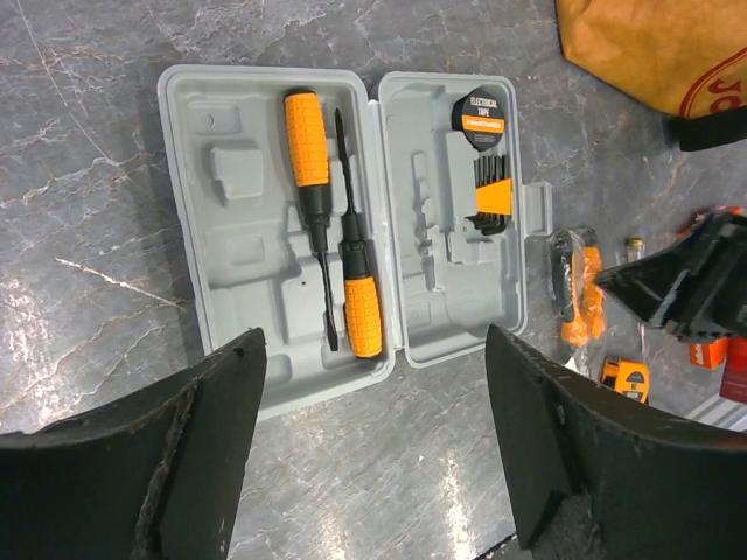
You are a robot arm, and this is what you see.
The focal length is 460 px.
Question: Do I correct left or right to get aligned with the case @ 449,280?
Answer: right

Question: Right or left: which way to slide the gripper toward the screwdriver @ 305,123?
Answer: left

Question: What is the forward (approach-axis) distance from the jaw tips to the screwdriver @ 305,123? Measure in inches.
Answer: 6

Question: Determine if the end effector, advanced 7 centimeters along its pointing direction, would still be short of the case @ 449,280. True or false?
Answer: True

